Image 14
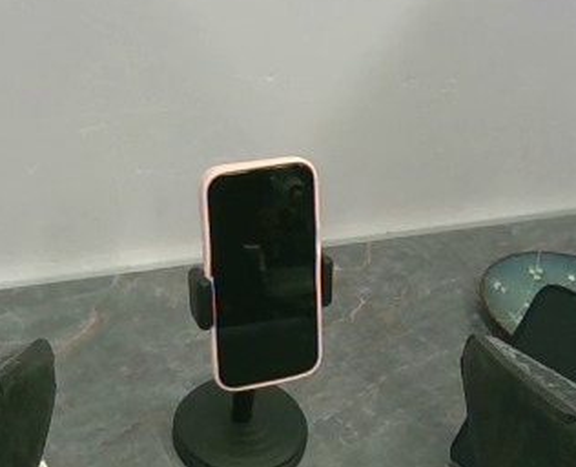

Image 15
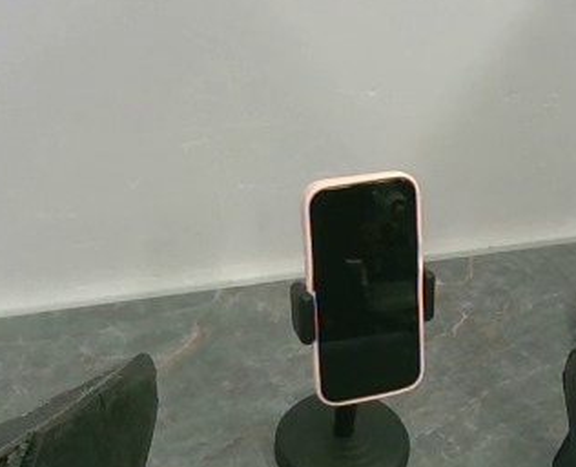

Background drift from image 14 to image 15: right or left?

right

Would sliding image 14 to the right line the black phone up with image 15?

yes

